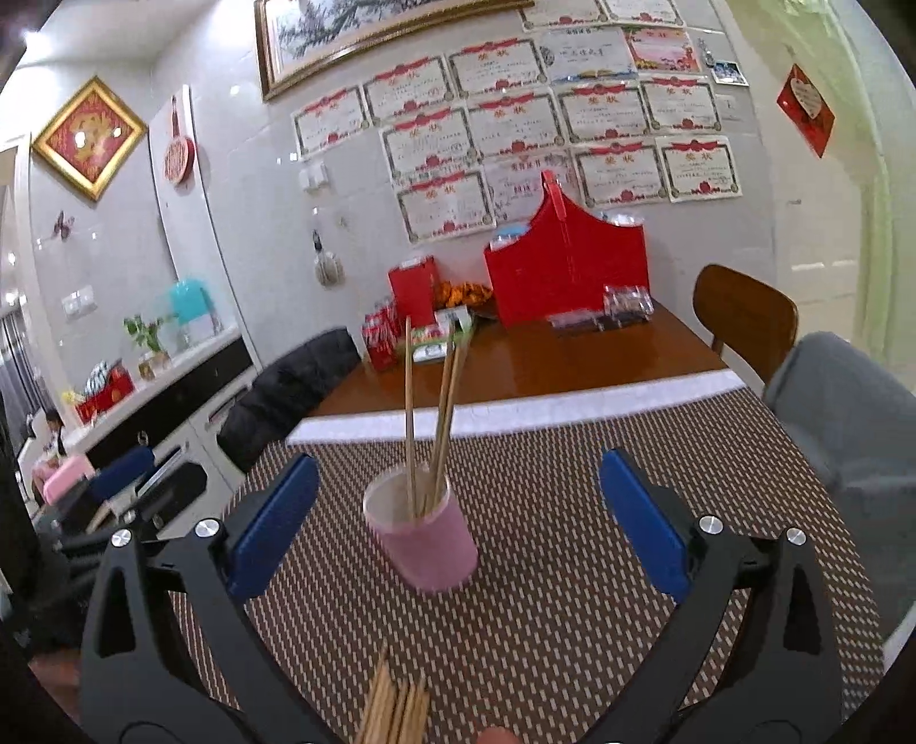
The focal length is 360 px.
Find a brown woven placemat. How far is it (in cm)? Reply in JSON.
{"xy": [532, 649], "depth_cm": 21.1}
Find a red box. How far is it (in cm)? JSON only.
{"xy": [415, 283], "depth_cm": 97.4}
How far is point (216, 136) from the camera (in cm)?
97.8
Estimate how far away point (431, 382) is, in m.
0.72
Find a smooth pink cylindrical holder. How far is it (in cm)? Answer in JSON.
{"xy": [434, 551], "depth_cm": 26.8}
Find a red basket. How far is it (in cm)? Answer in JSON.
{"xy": [561, 267], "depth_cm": 81.8}
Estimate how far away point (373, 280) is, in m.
1.14
